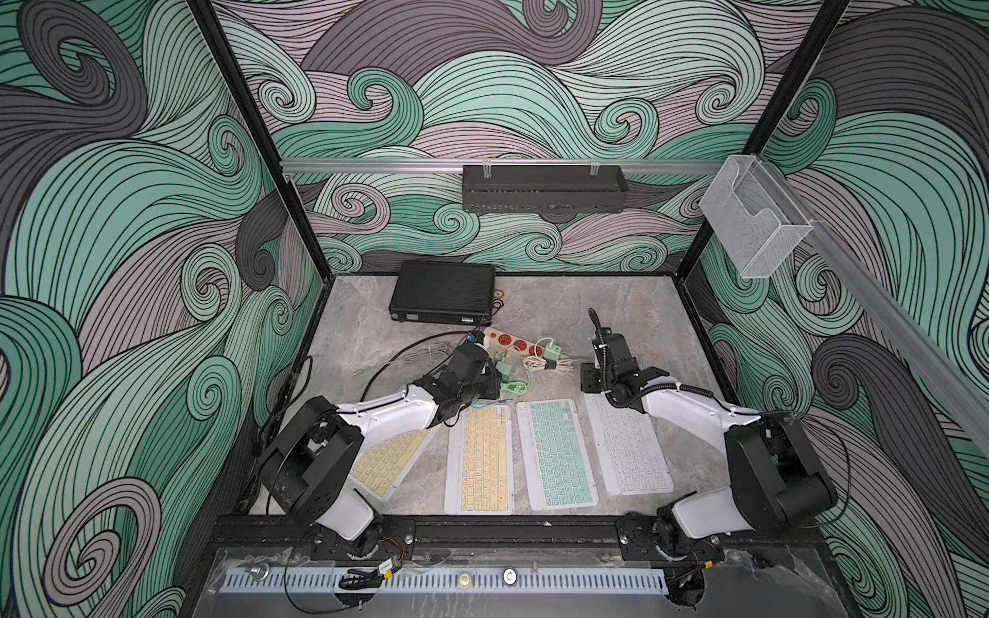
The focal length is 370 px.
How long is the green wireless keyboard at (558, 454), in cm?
24.3
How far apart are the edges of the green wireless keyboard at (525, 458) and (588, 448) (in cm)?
14.8
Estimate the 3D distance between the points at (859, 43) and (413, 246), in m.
1.110
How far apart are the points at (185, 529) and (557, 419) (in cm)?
77.8
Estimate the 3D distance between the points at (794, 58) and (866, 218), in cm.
39.1
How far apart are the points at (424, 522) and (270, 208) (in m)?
0.851
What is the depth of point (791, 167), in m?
0.835
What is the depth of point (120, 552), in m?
0.574
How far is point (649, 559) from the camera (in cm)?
72.8
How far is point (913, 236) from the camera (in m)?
0.599
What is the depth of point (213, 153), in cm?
77.1
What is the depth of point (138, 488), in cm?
60.4
